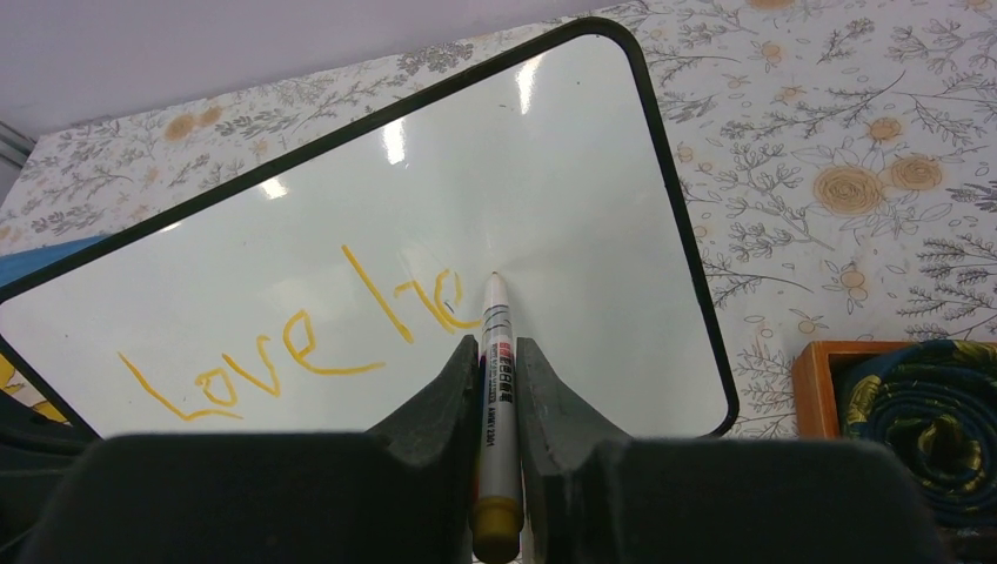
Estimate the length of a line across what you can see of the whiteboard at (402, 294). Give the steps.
Real span ≈ 29.6 cm
Endpoints: (49, 393), (684, 216)
Apparent span = √((684 - 49)² + (393 - 216)²) = 659 px
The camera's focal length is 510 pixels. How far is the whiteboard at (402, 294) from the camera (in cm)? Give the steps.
Distance from the camera = focal length × real span / apparent span = 510 × 29.6 / 659 = 22.9 cm
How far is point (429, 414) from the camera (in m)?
0.090
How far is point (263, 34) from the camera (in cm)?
51.3
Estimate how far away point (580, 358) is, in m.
0.251
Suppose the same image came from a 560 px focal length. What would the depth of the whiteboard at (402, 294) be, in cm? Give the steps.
Distance from the camera = focal length × real span / apparent span = 560 × 29.6 / 659 = 25.2 cm
